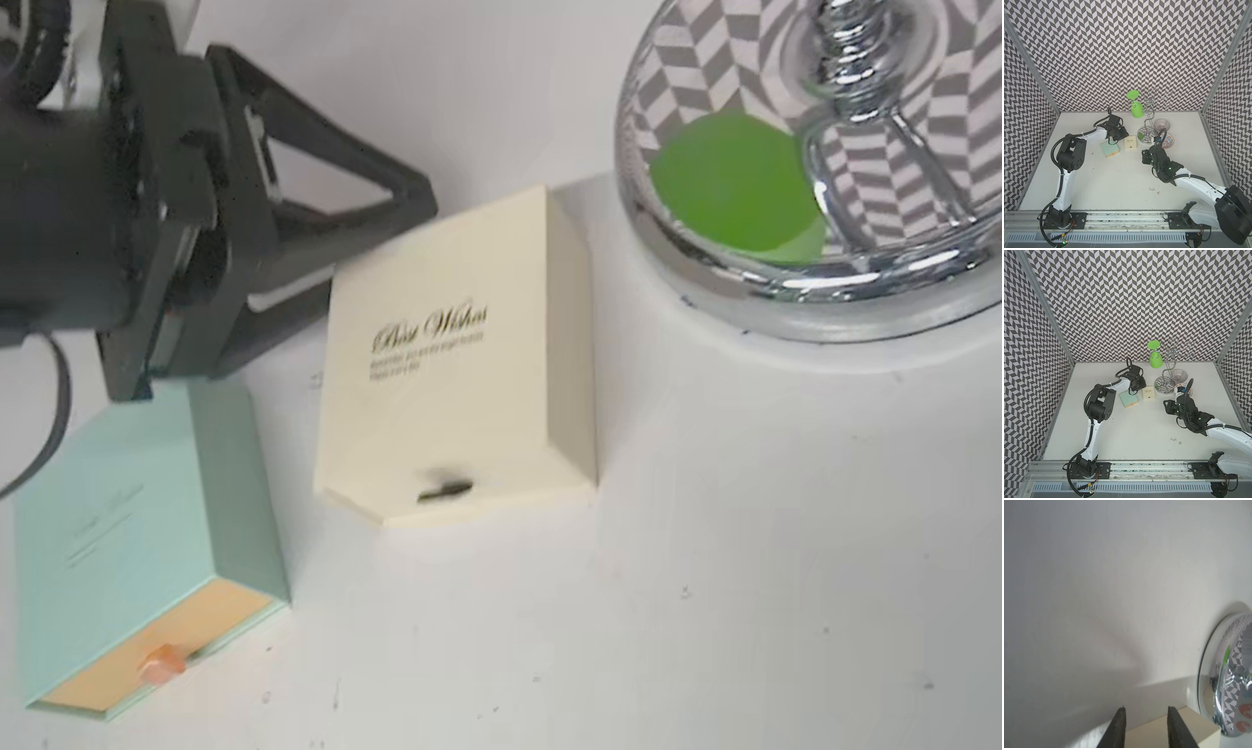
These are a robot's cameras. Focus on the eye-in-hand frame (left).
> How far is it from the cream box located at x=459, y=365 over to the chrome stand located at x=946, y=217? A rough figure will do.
around 127 mm
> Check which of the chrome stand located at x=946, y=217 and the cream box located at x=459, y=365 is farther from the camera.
the cream box
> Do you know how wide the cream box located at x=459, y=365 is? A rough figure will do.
around 88 mm
